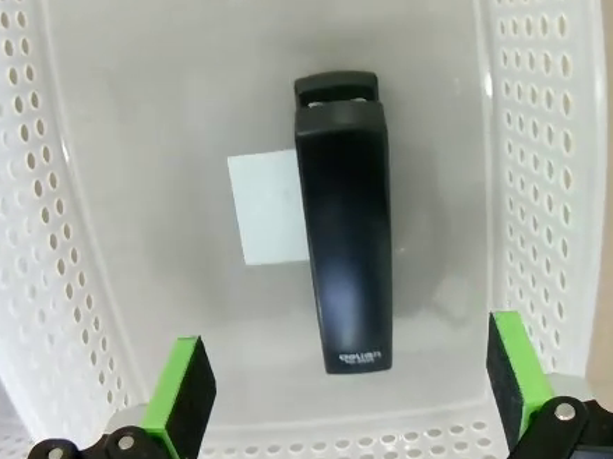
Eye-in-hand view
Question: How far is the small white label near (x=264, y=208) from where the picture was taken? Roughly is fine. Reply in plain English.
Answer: The small white label near (x=264, y=208) sits about 22 centimetres away.

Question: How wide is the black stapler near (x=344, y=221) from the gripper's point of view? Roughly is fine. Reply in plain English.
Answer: Something like 3 centimetres.

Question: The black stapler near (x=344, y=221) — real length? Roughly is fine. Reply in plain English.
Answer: About 12 centimetres.

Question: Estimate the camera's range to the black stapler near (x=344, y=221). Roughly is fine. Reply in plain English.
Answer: Estimated at 17 centimetres.

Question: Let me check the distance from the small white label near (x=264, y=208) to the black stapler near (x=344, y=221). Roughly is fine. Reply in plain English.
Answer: I'd say 6 centimetres.

